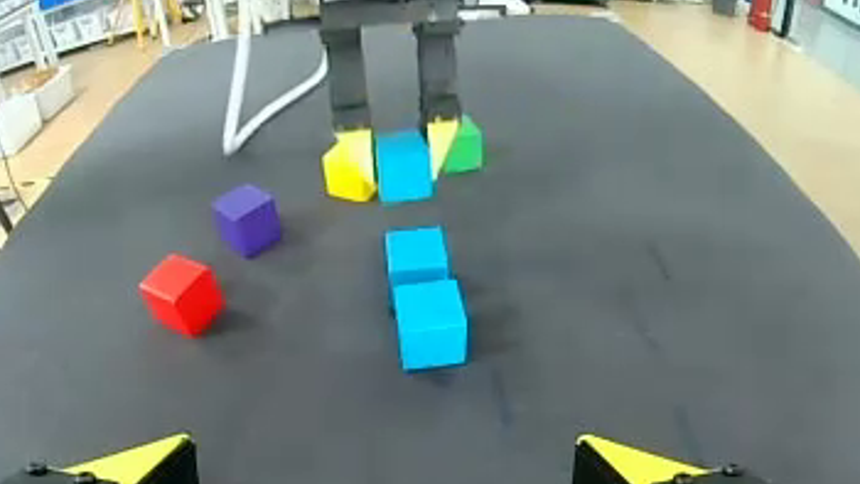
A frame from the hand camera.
will need to grip the blue cube seen at <428, 310>, how wide is it
[m]
0.029
Quick one: the green cube seen at <468, 156> or the blue cube seen at <428, 310>, which is farther out from the camera?
green cube
How far into the scene is the red cube seen at <183, 298>, counting from the camera in m?
0.252
